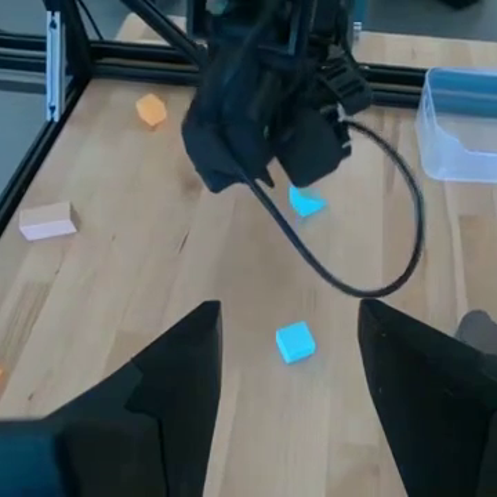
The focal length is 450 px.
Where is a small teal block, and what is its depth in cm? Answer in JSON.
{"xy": [296, 340], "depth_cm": 45.3}
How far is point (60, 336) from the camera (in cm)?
49.2
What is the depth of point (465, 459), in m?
0.065
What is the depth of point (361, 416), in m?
0.438
